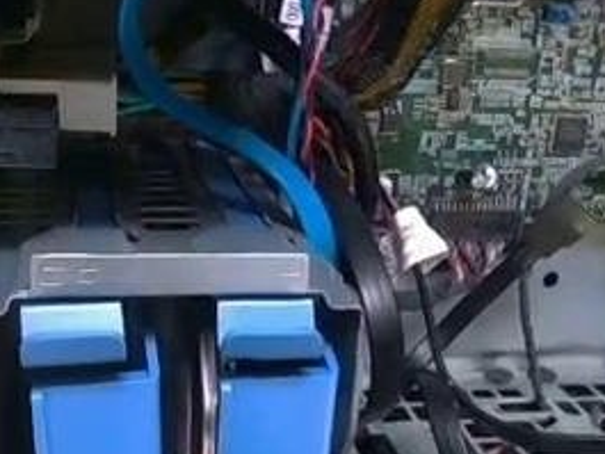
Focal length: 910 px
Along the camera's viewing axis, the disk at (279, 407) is 15.0 centimetres out.
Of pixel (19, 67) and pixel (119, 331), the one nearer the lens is pixel (119, 331).
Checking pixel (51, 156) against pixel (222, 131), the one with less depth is pixel (51, 156).
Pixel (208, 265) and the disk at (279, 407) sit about 2.8 centimetres from each other.
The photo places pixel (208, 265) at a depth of 14.2 centimetres.
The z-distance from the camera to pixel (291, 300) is 14.7 centimetres.
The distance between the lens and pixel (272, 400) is 14.9 centimetres.
